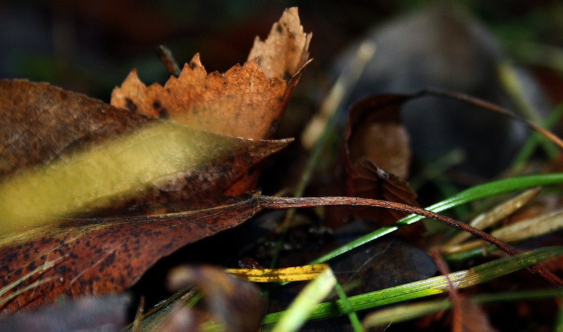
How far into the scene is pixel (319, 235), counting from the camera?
4.5 in.
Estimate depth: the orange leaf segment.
4.0 in.
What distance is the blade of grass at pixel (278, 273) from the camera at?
3.9 in.
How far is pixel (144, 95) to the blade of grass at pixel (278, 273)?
1.7 in.
